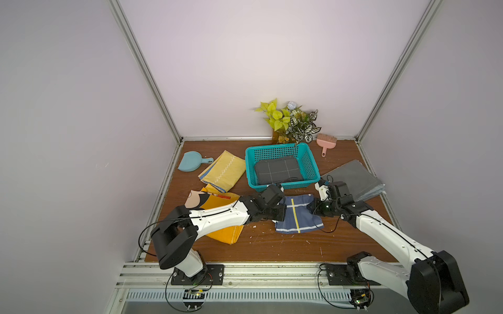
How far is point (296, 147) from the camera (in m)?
1.078
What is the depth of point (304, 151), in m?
1.065
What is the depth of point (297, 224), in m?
0.826
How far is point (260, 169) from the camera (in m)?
1.062
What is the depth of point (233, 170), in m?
1.064
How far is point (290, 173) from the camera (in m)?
1.041
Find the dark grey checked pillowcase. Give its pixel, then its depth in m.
(285, 169), 1.062 m
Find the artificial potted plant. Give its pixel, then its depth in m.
(286, 130), 0.926 m
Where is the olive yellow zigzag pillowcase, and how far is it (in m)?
(222, 173), 1.051 m
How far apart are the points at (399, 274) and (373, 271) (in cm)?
9.2
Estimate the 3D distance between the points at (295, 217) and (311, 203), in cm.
9.7
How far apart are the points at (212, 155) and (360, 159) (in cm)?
87.7
